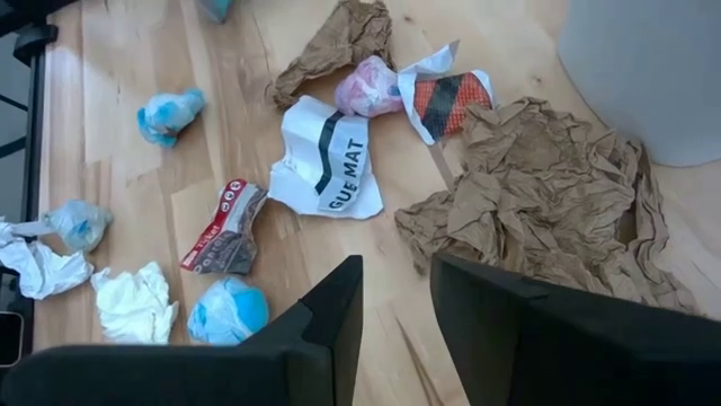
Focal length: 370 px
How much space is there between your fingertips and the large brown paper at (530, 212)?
17.1 centimeters
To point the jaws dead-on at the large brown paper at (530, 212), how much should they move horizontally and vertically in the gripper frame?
10.2 centimeters to the right and 3.4 centimeters down
